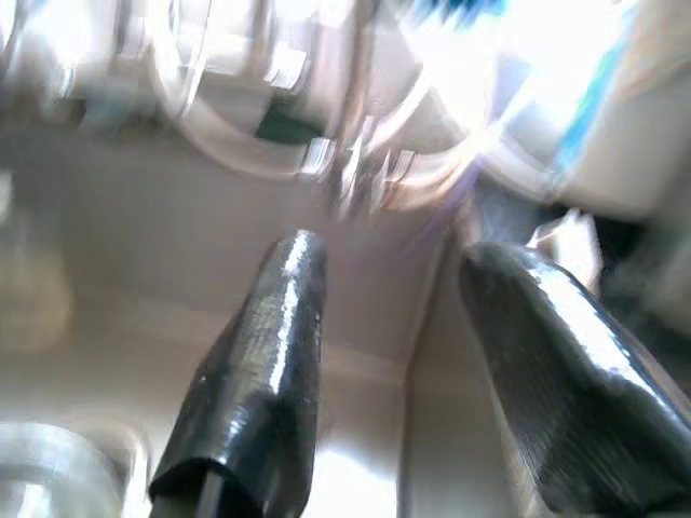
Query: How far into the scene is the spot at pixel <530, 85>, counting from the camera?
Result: 357mm
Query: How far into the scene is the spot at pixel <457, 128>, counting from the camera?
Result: 375mm
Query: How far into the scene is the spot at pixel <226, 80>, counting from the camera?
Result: 397mm
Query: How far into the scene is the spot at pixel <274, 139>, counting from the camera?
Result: 380mm
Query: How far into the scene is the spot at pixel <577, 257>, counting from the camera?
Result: 219mm
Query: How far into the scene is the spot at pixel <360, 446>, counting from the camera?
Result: 395mm
